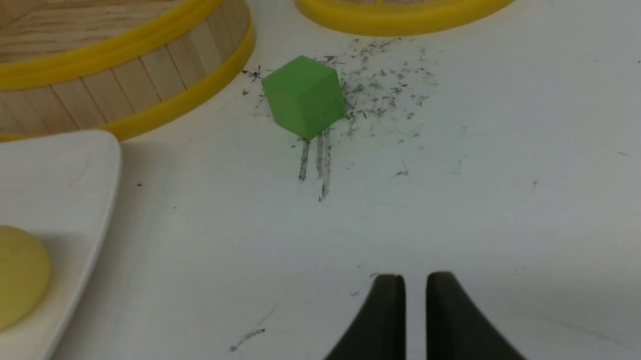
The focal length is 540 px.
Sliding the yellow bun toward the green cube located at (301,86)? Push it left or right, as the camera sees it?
right
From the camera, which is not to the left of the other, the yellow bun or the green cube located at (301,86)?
the green cube
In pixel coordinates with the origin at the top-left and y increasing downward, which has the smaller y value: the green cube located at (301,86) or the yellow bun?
the green cube
